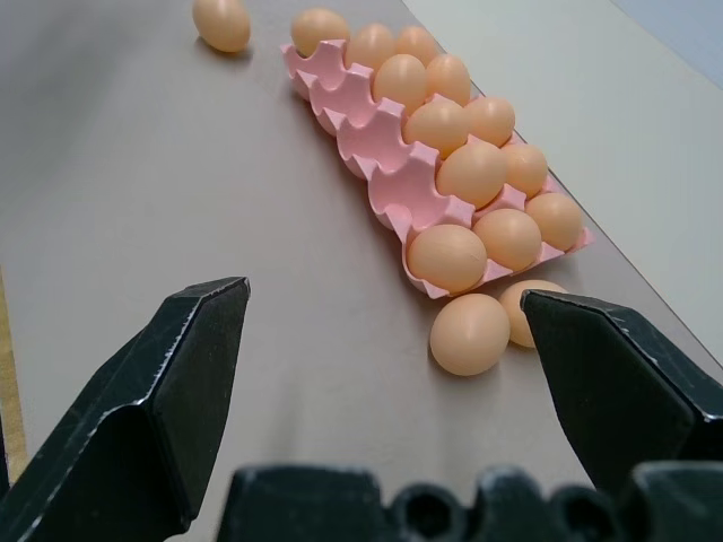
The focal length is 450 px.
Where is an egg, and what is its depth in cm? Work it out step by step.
Position in the image: (470, 330)
Edge pixels: (446, 370), (493, 299)
Size in the image = √((493 − 446)² + (370 − 299)²) = 85 px
Physical size ≈ 4.4 cm
Depth = focal length × physical size / size in the image = 450 × 4.4 / 85 = 23.3 cm
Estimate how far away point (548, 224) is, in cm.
27.0
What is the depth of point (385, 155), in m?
0.30
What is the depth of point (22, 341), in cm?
19.5
